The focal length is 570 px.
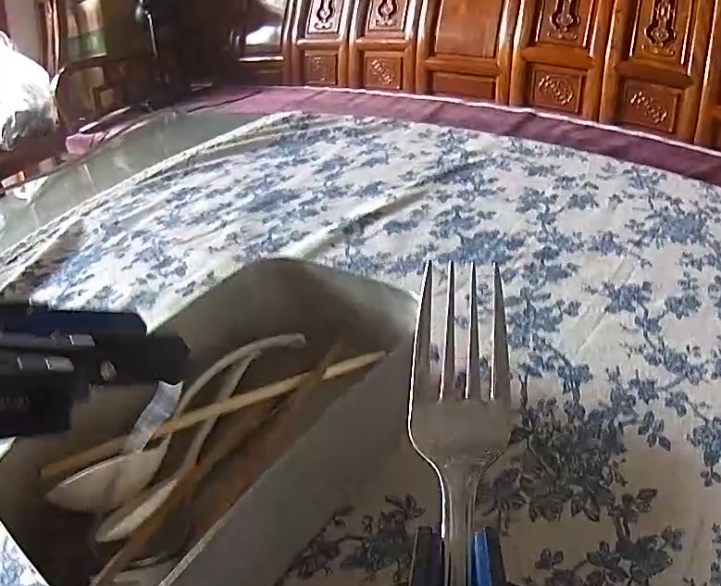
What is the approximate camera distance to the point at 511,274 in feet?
1.291

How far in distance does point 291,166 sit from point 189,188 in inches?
4.61

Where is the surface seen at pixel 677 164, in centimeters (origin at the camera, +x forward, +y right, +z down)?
(91.7, 56.1, -26.1)

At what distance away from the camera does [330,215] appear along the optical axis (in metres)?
0.506

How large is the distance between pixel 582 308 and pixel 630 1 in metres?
1.063

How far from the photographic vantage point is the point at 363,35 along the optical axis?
149.0cm

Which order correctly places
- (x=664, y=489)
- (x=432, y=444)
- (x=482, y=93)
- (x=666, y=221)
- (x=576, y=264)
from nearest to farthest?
(x=432, y=444) < (x=664, y=489) < (x=576, y=264) < (x=666, y=221) < (x=482, y=93)

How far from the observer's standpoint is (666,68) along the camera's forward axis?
104.3 cm

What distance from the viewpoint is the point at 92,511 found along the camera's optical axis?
0.737ft

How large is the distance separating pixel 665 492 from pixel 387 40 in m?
1.455

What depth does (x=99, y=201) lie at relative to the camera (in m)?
0.642

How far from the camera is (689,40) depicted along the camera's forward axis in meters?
0.994

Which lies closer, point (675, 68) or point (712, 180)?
point (712, 180)

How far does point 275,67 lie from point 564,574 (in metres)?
1.756

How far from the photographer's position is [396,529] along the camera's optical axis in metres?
0.227

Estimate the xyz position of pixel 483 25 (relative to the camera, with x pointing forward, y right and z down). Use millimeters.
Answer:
(1278, 270, -671)

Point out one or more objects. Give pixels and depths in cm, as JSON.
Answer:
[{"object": "metal fork", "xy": [461, 430], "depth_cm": 14.1}]

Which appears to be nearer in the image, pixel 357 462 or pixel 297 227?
pixel 357 462
